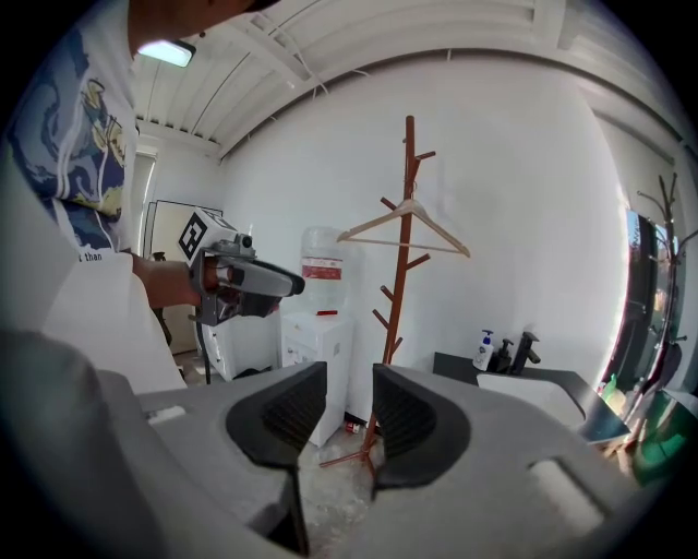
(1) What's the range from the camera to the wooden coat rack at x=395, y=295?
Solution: That's 528 millimetres.
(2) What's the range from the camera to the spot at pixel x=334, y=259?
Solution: That's 773 millimetres.
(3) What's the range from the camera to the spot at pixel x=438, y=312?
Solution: That's 727 millimetres.
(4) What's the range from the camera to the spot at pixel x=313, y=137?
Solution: That's 1062 millimetres.
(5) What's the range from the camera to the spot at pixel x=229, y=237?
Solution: That's 201 millimetres.
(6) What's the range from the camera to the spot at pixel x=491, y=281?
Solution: That's 605 millimetres.
